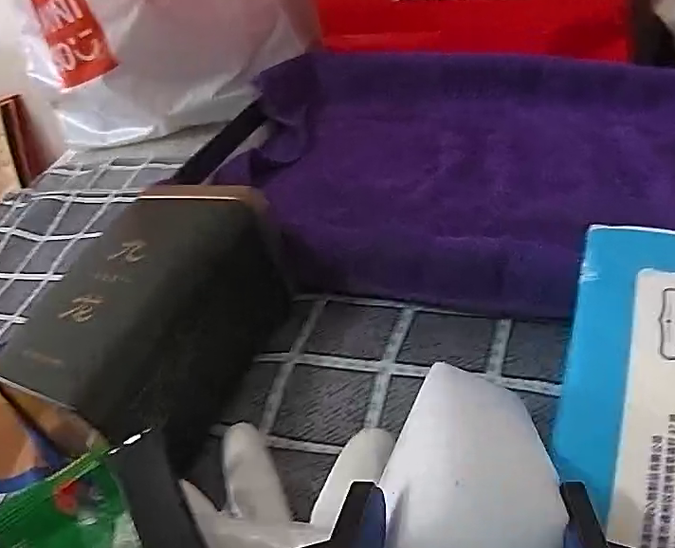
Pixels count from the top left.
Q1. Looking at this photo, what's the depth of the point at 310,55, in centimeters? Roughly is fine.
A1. 43 cm.

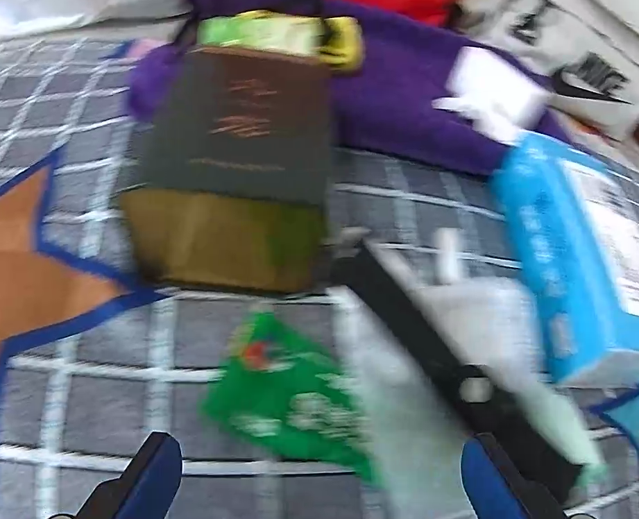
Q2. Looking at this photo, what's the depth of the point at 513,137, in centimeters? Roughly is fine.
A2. 30 cm.

